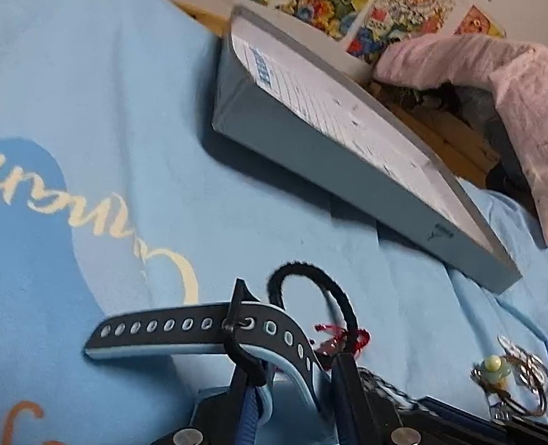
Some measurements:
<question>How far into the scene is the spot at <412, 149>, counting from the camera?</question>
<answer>49.9 cm</answer>
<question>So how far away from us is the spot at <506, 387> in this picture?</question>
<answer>21.0 cm</answer>
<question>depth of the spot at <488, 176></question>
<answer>70.6 cm</answer>
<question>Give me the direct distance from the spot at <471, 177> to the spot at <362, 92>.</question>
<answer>46.1 cm</answer>
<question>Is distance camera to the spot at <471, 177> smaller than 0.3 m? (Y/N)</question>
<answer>N</answer>
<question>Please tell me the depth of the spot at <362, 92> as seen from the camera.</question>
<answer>44.8 cm</answer>
